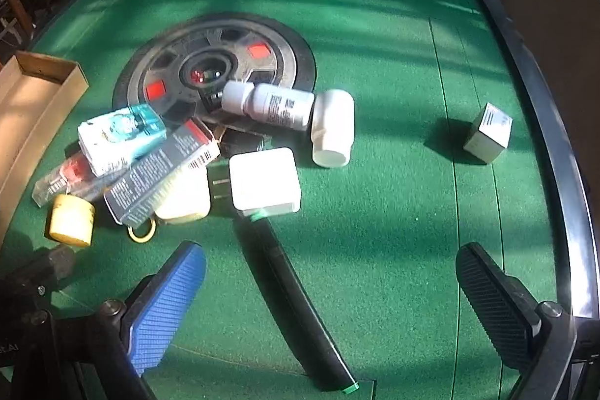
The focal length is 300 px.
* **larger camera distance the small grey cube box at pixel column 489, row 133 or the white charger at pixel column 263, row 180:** small grey cube box
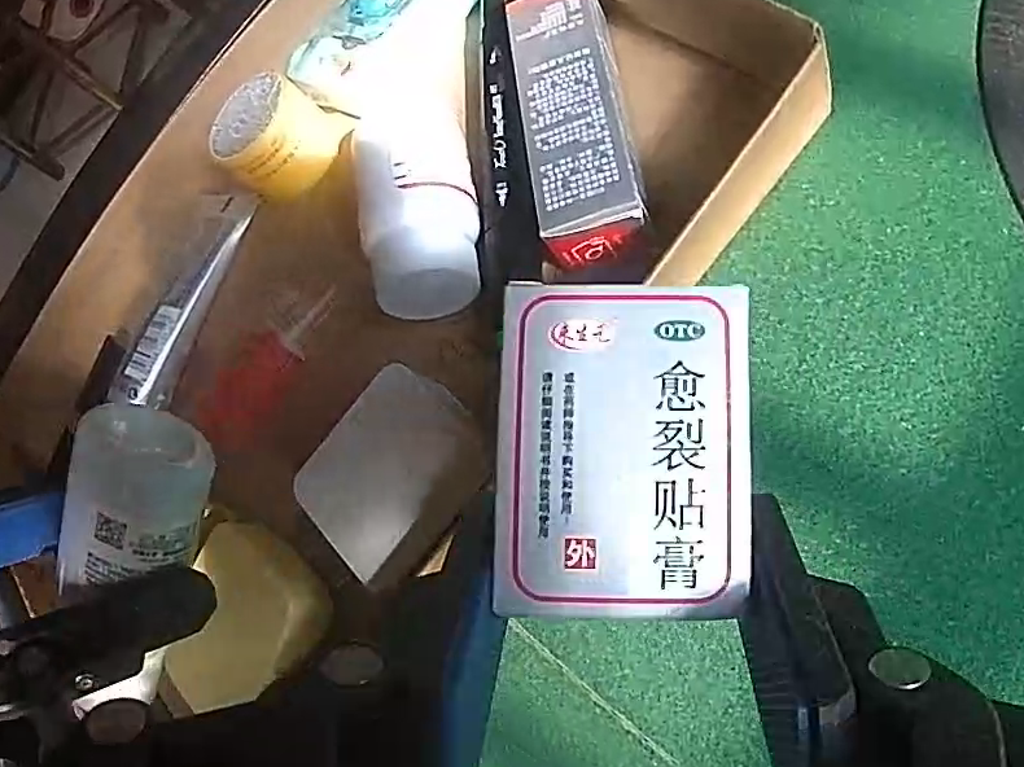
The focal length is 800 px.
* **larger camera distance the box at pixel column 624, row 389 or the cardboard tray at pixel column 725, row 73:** cardboard tray
